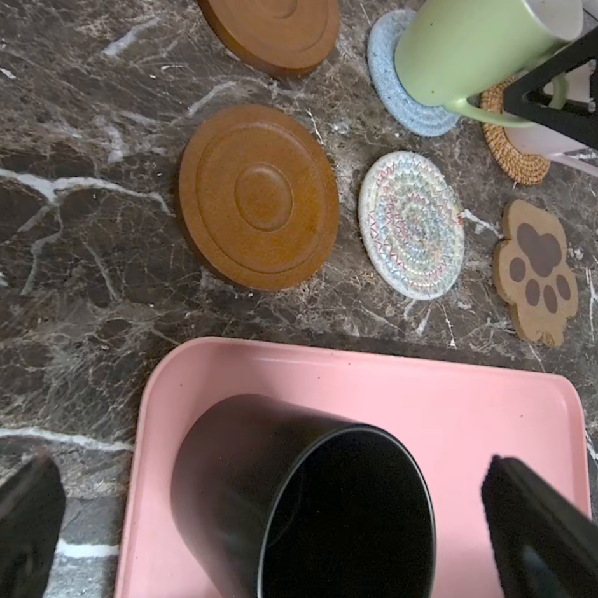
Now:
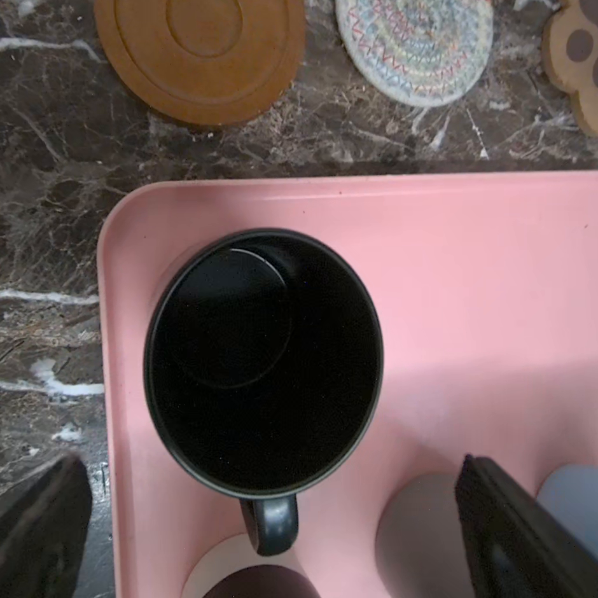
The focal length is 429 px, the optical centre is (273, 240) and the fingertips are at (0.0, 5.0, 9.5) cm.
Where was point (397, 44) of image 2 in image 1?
[400, 245]
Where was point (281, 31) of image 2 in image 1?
[320, 220]
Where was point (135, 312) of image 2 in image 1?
[159, 463]
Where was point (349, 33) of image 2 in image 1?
[368, 230]
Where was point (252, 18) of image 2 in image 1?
[300, 205]
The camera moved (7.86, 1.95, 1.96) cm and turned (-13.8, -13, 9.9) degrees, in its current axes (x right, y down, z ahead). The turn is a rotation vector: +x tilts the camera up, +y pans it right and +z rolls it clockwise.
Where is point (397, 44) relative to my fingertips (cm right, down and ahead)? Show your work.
In image 1: (400, 245)
Lens distortion: small
Corrected for the turn = (400, 245) rotated by (13.8, 13, -9.9) degrees = (512, 100)
Disparity in x = 512 − 397 = 115 px
Pixels from centre = 512 − 273 = 239 px
Depth = (focal length × move right − pixels from centre × move ahead) ÷ disparity = (429 × 7.86 − 239 × 1.96) ÷ 115 = (3371.94 − 468.44) ÷ 115 = 2903.5 ÷ 115 = 25.2 cm
Right of the camera ≈ 7.3 cm
Down from the camera ≈ -10.8 cm
From the fingertips = (right, down, depth) − fingertips = (7.3, -10.8, 25.2) − (0.0, 5.0, 9.5) = (7.3, -15.8, 15.7) cm
Between the fingers? no
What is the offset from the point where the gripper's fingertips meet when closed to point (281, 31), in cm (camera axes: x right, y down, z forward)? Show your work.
In image 1: (320, 220)
Lens distortion: small
Corrected for the turn = (320, 220) rotated by (13.8, 13, -9.9) degrees = (413, 91)
Disparity in x = 413 − 281 = 132 px
Pixels from centre = 413 − 273 = 140 px
Depth = (focal length × move right − pixels from centre × move ahead) ÷ disparity = (429 × 7.86 − 140 × 1.96) ÷ 132 = (3371.94 − 274.4) ÷ 132 = 3097.54 ÷ 132 = 23.5 cm
Right of the camera ≈ 0.4 cm
Down from the camera ≈ -10.7 cm
From the fingertips = (right, down, depth) − fingertips = (0.4, -10.7, 23.5) − (0.0, 5.0, 9.5) = (0.4, -15.7, 14.0) cm
Between the fingers? no
